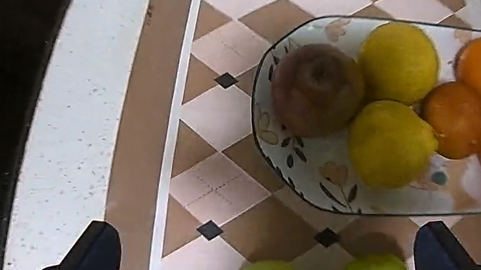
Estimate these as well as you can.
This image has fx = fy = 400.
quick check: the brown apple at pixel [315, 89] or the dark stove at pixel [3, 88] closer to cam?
Going with the brown apple.
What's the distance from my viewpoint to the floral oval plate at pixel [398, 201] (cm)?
Maybe 25.8 cm.
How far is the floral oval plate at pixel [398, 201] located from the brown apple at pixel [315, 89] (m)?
The distance is about 0.099 m.
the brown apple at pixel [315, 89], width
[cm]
Close to 6.1 cm.
